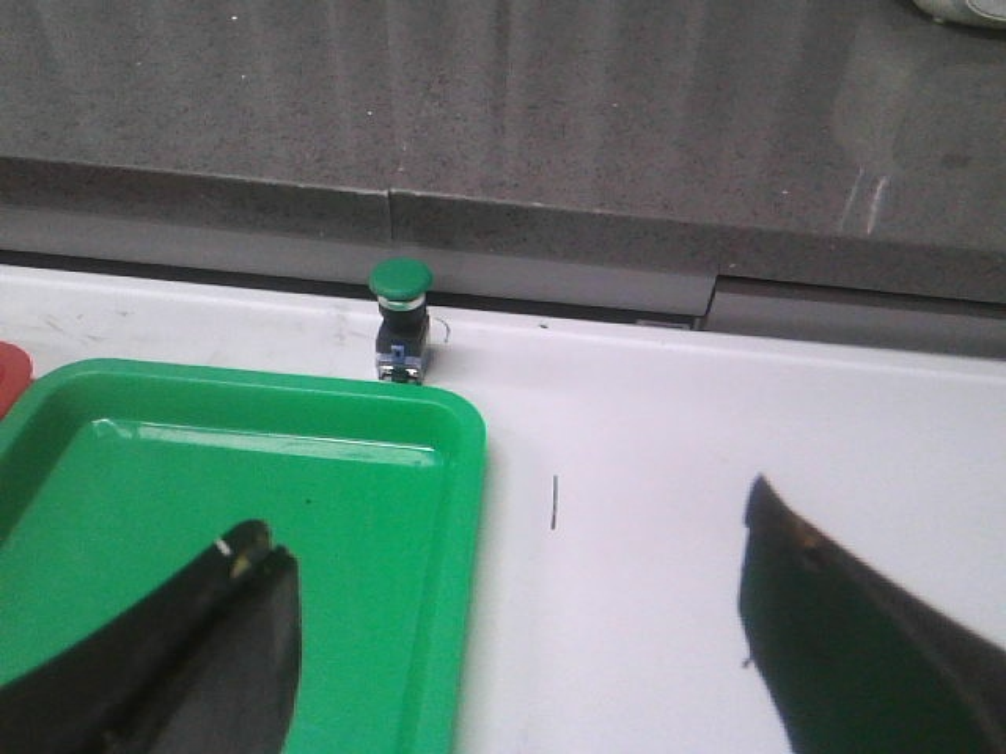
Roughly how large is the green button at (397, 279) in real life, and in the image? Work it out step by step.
Real size ≈ 3.7 cm
Edges: (370, 279), (431, 279)
Size in pixels = 431 - 370 = 61 px
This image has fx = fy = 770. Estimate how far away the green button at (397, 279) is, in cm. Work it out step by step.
Depth = focal length · real size / size in pixels = 770 · 3.7 / 61 = 46.7 cm
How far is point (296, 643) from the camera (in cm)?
11.8
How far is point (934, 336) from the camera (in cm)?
55.2
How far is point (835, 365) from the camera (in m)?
0.54
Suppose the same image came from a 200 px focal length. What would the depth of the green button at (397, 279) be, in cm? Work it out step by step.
Depth = focal length · real size / size in pixels = 200 · 3.7 / 61 = 12.1 cm
